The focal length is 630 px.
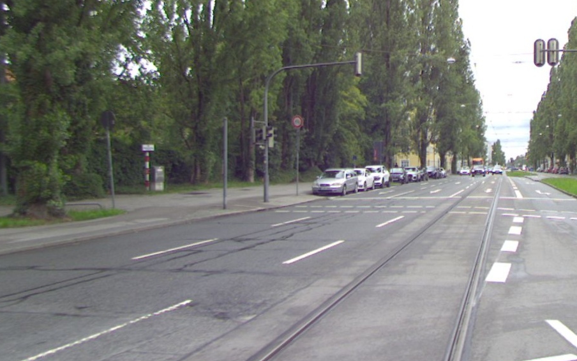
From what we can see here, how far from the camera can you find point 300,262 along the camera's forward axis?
9733mm

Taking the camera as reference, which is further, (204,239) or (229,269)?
(204,239)

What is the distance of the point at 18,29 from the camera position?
16886 millimetres

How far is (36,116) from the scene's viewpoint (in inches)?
694

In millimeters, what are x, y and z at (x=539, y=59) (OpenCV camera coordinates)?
(9660, -4511, 23361)

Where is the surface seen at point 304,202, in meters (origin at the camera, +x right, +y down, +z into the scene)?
(0.77, 0.90, 27.72)

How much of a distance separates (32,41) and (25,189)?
13.1 ft

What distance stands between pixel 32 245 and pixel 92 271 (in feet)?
13.7

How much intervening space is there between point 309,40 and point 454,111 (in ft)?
92.1

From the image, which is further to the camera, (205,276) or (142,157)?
(142,157)

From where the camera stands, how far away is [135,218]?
18787mm

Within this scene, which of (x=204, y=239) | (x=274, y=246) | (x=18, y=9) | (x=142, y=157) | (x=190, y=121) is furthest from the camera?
(x=190, y=121)

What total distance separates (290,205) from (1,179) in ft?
35.2

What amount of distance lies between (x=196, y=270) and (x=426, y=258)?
342 cm

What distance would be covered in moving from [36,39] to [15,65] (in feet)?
6.23

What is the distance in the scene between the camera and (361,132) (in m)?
74.8

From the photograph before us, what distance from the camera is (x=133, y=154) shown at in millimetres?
34408

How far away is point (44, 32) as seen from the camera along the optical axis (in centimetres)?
1660

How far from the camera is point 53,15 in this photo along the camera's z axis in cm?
1696

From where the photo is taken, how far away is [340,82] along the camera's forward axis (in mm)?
61215

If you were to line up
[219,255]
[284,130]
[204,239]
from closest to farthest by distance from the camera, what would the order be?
[219,255], [204,239], [284,130]

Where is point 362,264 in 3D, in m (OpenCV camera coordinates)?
(1.11, 1.20, 9.30)

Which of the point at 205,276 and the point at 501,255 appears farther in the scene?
the point at 501,255
